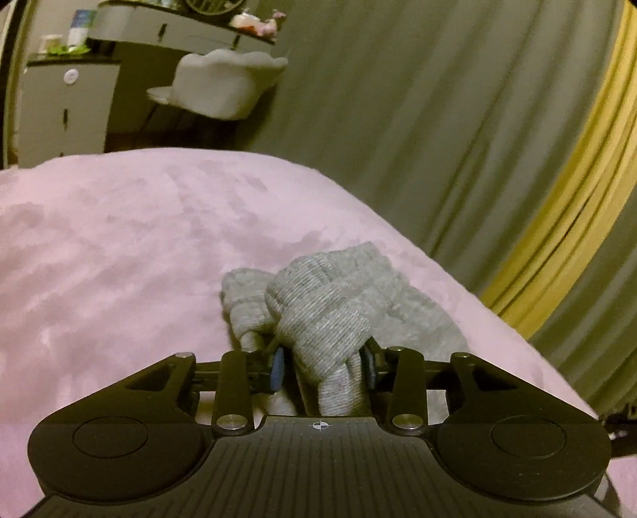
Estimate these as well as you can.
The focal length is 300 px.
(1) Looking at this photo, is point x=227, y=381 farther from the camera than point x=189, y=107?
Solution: nope
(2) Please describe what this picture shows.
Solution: A black gripper holds a bunched piece of ribbed fabric over a soft pink bed, with a chair, drawers and long curtains in the background.
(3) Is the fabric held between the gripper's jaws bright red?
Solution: No, it is grey.
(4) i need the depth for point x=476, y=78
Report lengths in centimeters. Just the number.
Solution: 81.6
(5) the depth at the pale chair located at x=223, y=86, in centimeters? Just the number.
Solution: 99.3
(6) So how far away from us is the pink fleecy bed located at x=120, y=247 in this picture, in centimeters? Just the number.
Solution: 19.2
